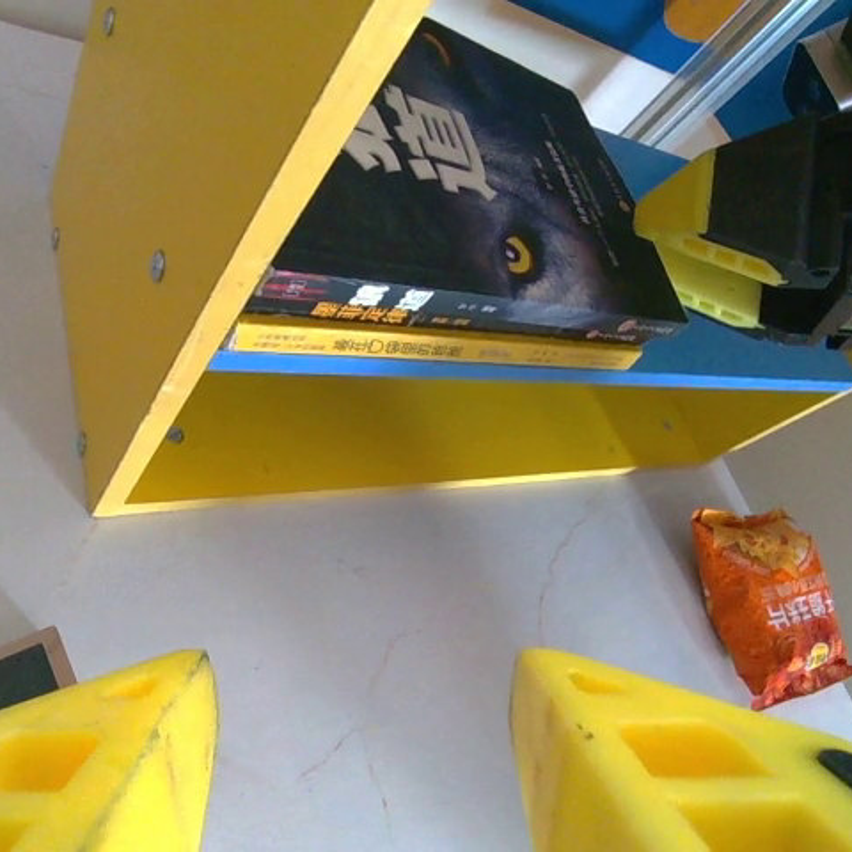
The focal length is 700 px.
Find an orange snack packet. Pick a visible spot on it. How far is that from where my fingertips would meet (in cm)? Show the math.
Where the fingertips would meet: at (364, 685), depth ≈ 9.4 cm
Orange snack packet: at (769, 604), depth ≈ 48.4 cm
Ahead = object depth − fingertip depth = 48.4 − 9.4 = 39.0 cm
Right of the fingertips ≈ 29.0 cm
Down from the fingertips ≈ 9.1 cm
Straight-line distance = √(ahead² + right² + down²) = √(39.0² + 29.0² + 9.1²) = 49.4 cm
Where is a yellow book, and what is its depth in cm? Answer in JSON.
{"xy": [432, 347], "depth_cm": 26.4}
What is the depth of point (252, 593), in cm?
34.6
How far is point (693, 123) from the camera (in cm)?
71.1
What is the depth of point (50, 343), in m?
0.357
